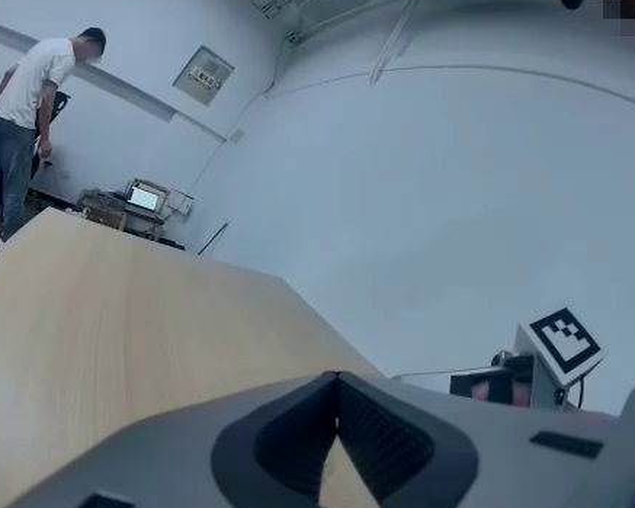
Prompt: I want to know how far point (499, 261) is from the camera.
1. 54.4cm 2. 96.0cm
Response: 1.

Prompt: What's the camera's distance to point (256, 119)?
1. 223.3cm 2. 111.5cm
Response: 1.

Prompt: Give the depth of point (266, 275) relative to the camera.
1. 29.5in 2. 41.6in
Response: 2.

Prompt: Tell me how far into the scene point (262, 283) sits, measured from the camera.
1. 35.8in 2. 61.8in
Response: 1.

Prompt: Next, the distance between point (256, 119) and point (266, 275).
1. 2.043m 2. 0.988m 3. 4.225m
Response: 1.

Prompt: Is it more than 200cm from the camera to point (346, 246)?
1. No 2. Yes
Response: 1.

